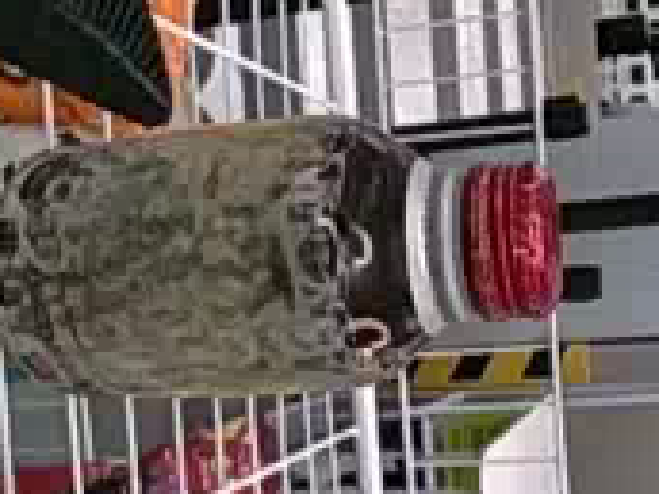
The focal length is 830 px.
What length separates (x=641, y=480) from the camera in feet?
6.231

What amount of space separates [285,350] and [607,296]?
1903mm

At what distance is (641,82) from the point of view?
8175mm

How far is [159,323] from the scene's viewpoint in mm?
192

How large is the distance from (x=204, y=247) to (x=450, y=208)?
5.4 cm

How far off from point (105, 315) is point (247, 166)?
46 mm

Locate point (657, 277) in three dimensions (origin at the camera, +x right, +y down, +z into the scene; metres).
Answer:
(0.789, 0.070, 1.905)

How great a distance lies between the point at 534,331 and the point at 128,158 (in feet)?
6.402

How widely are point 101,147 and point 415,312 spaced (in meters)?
0.087

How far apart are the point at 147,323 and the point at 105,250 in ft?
0.060

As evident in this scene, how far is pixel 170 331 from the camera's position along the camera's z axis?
0.630ft

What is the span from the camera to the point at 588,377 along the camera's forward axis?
6.319 feet

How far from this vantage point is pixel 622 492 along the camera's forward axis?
1.921 m

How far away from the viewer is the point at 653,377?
1914 mm

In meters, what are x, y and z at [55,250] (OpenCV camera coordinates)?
(-0.059, 0.001, 0.199)

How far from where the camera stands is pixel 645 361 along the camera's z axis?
1.928 m

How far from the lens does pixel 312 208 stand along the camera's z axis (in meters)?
0.180

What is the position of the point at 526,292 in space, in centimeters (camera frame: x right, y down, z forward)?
(4.4, 1.0, 18.2)
